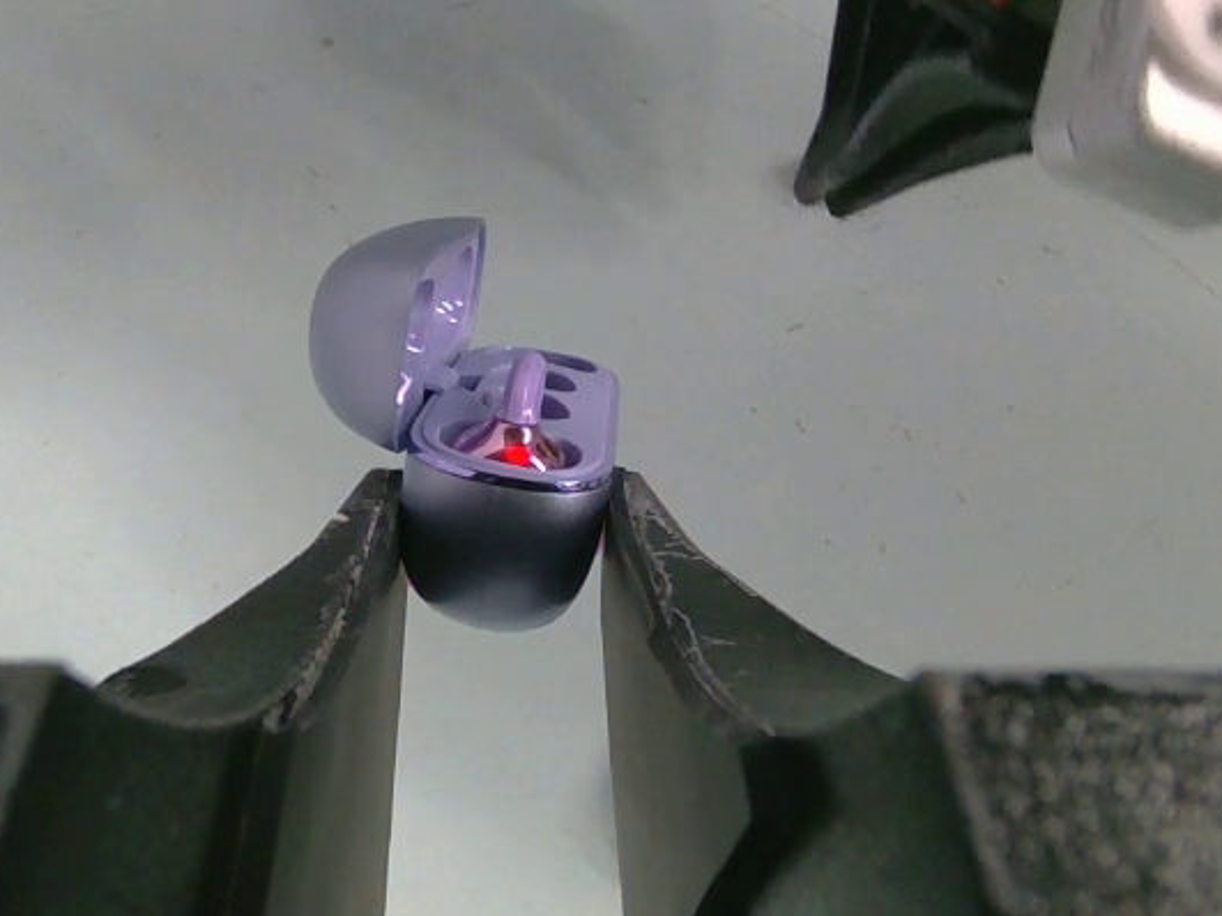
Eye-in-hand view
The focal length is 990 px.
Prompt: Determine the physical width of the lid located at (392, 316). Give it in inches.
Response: 0.8 inches

